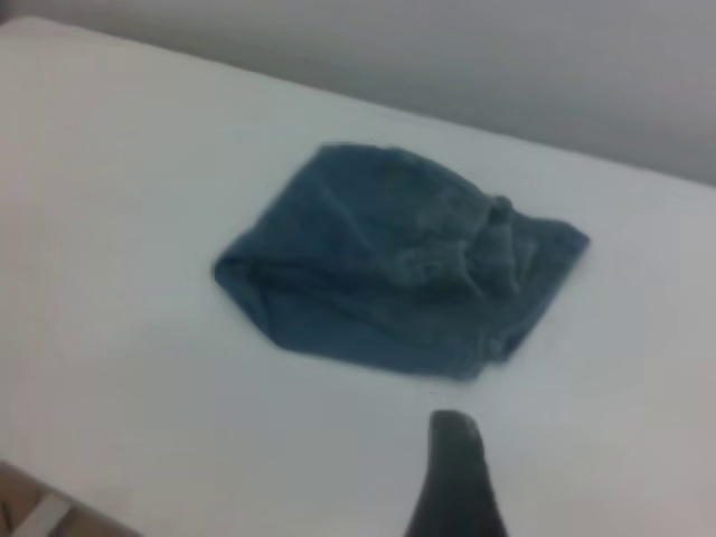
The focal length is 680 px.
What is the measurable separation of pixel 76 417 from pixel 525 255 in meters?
0.414

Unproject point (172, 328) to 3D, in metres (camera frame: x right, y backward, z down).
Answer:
(-0.152, -0.587, 0.046)

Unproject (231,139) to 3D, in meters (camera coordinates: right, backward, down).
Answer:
(-0.139, -0.796, -0.158)

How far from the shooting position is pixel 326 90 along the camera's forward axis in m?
0.953

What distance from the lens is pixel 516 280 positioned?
625mm

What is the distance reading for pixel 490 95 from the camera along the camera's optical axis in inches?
33.63

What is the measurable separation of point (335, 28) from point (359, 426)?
0.564 meters

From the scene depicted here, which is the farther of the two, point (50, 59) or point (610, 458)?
point (50, 59)

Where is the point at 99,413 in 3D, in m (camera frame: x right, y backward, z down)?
(-0.191, -0.522, 0.106)

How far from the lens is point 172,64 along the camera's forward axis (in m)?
0.903

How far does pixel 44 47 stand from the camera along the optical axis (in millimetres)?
928

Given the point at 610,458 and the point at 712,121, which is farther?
the point at 712,121

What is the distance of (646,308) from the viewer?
62.3 cm

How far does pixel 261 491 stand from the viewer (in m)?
0.490

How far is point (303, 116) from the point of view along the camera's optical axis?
2.739 feet

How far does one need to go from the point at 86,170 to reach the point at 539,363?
504mm

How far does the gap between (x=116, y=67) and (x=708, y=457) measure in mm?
798

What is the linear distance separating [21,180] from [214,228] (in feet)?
0.701

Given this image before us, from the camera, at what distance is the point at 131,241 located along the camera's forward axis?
660mm

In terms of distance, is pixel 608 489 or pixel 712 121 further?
pixel 712 121

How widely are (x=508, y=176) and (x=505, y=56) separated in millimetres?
155
